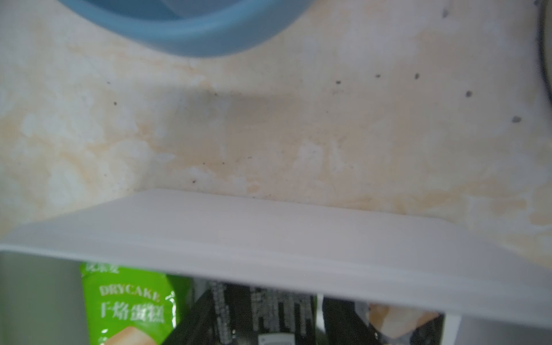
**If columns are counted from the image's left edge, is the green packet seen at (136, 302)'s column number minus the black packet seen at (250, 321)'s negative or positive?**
Negative

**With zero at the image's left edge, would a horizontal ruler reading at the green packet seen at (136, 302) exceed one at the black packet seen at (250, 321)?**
No

